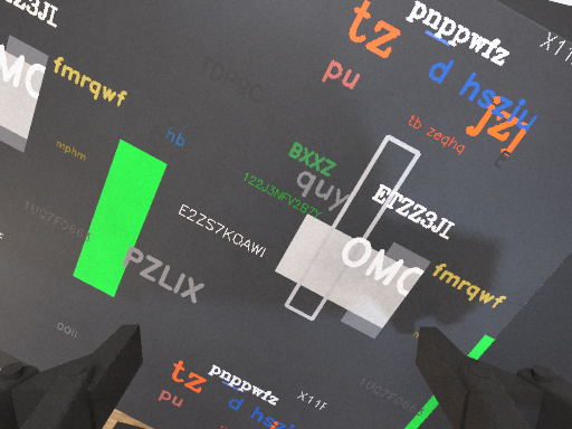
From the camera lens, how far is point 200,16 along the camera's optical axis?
0.334 feet

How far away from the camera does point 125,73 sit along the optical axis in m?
0.11

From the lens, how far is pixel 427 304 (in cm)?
11.8

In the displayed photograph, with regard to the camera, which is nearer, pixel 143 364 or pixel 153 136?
pixel 153 136

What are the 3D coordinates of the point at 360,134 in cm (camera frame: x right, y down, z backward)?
(2.3, -2.4, -10.5)

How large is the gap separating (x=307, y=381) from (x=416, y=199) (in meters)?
0.08

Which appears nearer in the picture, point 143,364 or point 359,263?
point 359,263

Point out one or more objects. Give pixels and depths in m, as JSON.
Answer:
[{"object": "box", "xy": [277, 196], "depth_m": 0.114}]

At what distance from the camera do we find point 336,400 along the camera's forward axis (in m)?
0.13

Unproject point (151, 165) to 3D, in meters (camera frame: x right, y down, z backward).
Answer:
(-0.045, -0.016, -0.116)

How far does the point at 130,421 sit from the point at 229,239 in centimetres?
152.3

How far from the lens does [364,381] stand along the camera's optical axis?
0.13 meters

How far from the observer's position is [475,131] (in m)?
0.10

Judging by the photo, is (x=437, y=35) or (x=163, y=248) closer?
(x=437, y=35)

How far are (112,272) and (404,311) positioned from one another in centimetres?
10.7

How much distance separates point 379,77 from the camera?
0.10m

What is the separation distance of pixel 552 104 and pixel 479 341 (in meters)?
0.08

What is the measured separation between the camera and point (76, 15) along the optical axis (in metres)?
0.11
